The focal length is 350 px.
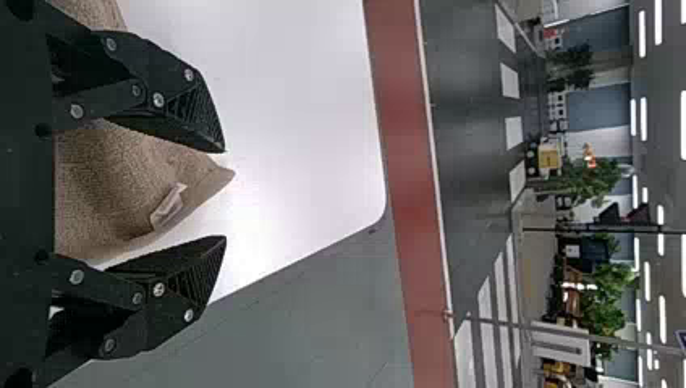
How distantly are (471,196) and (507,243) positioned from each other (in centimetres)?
228.1

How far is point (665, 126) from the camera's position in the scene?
25.746 ft

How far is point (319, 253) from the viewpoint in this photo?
165.3 centimetres

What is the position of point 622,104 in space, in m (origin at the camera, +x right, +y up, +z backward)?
(9.886, 3.194, -12.563)

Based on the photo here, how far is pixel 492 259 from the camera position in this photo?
189.96 inches

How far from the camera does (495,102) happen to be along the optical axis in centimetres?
550.7

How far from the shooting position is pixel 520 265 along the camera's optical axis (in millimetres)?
6607

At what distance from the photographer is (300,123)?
36.9 centimetres

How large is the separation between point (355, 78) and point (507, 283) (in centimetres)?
593.4

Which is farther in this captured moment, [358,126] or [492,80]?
[492,80]

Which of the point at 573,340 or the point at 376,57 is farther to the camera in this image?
the point at 573,340

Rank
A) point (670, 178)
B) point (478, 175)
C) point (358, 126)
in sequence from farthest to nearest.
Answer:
point (670, 178) → point (478, 175) → point (358, 126)

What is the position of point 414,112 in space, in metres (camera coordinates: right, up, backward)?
(0.517, 0.623, -2.726)

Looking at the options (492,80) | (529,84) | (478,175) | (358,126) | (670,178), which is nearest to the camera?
(358,126)

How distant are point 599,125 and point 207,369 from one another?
15761 millimetres

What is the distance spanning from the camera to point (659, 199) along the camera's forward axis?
867.4cm

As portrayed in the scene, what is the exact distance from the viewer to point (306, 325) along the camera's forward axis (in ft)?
5.109

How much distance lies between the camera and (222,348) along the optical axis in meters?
1.195

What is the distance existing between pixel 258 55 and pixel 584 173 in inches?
363.71

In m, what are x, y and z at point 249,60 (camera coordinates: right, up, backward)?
(-0.089, 0.120, -0.317)

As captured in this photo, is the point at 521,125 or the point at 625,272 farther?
the point at 625,272

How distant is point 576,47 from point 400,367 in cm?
1454.3

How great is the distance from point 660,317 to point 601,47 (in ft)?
29.615
